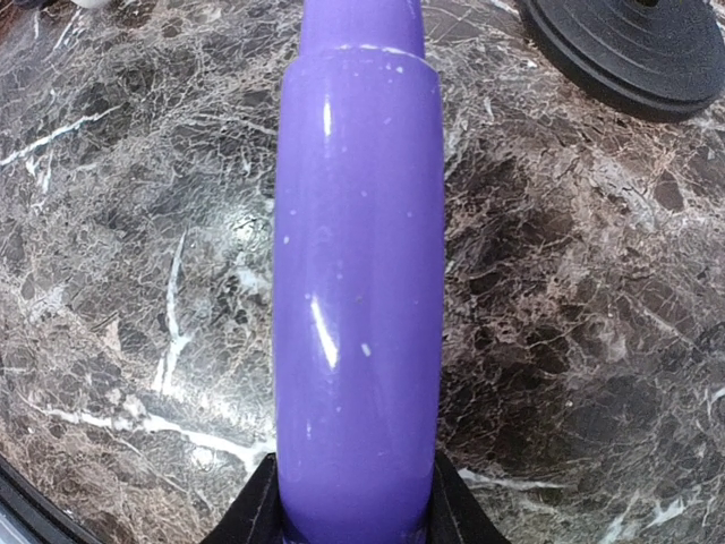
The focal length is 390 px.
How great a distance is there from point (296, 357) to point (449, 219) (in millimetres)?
91

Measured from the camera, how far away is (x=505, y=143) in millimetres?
135

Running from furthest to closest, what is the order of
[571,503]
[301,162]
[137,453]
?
[137,453]
[571,503]
[301,162]

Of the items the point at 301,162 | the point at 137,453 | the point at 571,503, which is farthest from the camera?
the point at 137,453

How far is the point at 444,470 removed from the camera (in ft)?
0.255

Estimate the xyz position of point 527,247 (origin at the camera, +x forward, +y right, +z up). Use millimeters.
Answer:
(130, 63, 9)

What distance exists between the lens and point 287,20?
16.0 cm

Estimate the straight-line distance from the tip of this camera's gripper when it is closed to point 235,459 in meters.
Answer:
0.072

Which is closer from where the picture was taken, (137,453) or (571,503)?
(571,503)

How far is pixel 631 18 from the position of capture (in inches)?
4.40

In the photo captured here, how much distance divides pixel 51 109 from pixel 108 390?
191mm

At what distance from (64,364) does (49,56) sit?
0.234m

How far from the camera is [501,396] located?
0.414 ft

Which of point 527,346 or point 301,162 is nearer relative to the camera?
point 301,162

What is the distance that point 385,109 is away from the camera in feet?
0.201

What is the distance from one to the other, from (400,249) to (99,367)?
0.171 meters

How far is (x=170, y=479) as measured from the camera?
5.76 inches

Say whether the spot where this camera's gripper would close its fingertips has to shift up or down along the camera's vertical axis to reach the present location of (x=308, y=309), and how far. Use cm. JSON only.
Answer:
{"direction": "up", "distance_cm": 4.6}

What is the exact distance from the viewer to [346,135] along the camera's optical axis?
61 mm

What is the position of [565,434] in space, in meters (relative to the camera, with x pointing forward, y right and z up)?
(0.119, 0.078, -0.059)

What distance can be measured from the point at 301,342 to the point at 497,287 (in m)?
0.090

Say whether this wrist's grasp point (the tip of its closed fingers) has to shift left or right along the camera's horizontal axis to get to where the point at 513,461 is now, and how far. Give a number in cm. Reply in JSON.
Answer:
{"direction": "right", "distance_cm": 5.9}

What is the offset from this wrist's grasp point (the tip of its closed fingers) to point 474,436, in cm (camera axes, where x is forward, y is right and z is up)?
(3.3, 4.3, -0.7)

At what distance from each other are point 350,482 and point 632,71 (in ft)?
0.558

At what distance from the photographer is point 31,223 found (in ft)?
0.597

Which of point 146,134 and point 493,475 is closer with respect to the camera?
point 493,475

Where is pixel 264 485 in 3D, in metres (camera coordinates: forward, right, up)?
(0.072, -0.018, -0.045)
